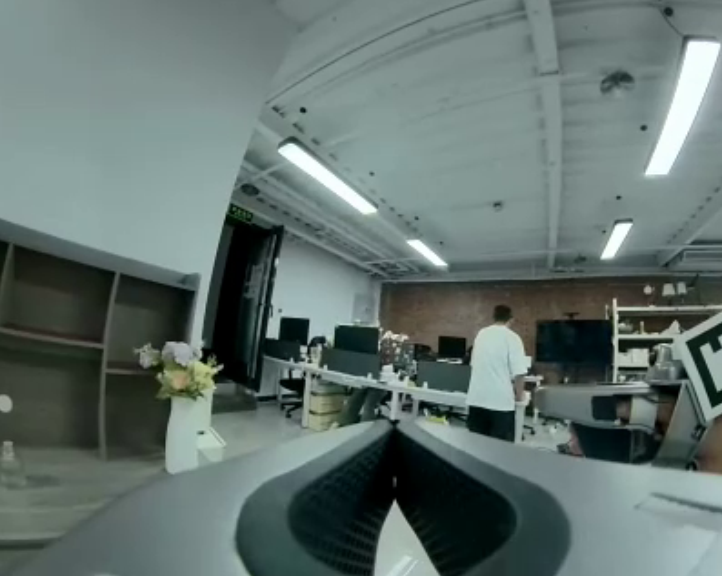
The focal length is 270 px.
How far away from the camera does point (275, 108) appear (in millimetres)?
2051

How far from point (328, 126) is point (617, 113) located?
240.2cm

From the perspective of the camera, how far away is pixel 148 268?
0.818 metres

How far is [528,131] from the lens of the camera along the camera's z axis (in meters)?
1.846

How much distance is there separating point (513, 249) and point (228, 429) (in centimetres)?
489.4

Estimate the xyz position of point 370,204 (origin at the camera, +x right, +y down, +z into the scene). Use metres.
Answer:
(0.081, -0.827, 2.637)

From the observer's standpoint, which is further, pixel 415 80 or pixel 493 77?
pixel 415 80

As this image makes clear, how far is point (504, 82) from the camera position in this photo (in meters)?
1.465

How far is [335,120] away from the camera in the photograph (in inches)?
84.58

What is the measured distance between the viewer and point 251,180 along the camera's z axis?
278.0 centimetres

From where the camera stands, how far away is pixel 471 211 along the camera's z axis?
3376 millimetres

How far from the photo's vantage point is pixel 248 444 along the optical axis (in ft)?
8.046

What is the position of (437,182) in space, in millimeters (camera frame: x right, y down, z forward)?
(840, -1190, 2875)

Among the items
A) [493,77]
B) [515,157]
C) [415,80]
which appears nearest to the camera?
[493,77]

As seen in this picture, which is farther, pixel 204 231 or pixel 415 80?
pixel 415 80

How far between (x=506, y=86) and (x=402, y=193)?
1.900 metres

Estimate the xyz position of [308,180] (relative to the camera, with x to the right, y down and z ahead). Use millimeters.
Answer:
(-636, -1261, 3112)

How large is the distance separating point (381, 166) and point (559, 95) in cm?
179.5

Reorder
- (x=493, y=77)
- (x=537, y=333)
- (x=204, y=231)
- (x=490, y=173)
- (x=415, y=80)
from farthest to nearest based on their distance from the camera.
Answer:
(x=537, y=333)
(x=490, y=173)
(x=415, y=80)
(x=493, y=77)
(x=204, y=231)

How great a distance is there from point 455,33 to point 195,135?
1.530m

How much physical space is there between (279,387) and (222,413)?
1.130m

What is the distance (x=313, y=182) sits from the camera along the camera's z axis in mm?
3161
